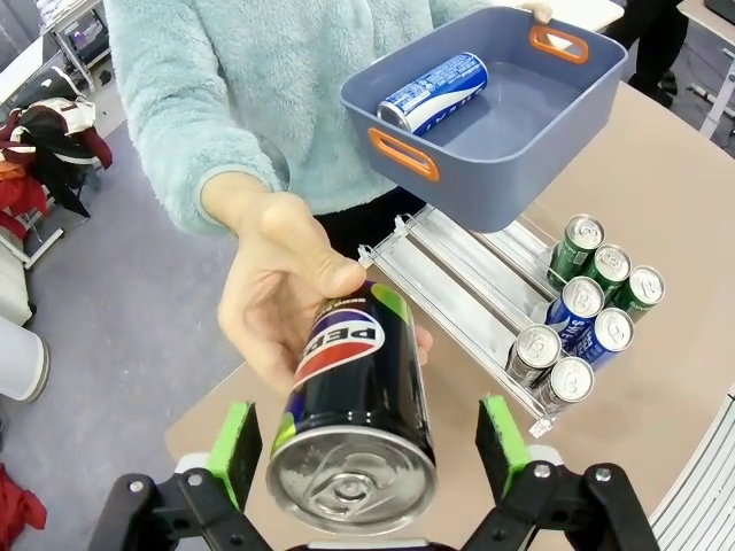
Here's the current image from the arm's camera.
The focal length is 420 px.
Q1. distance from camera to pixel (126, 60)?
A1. Pixel (126, 60) sits about 35.5 centimeters away.

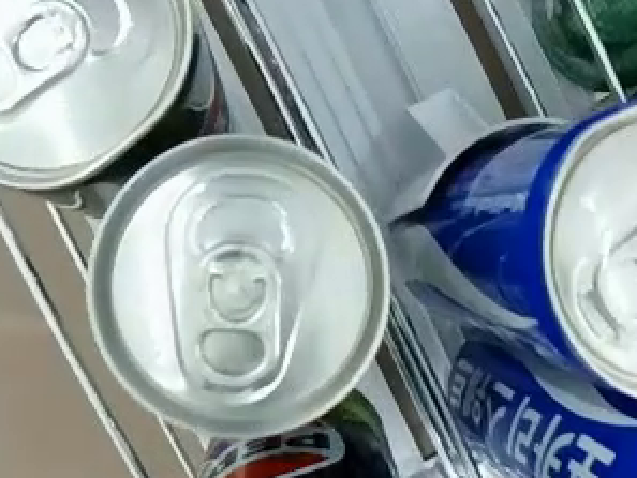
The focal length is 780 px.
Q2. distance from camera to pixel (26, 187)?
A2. Pixel (26, 187) sits about 13.0 centimeters away.

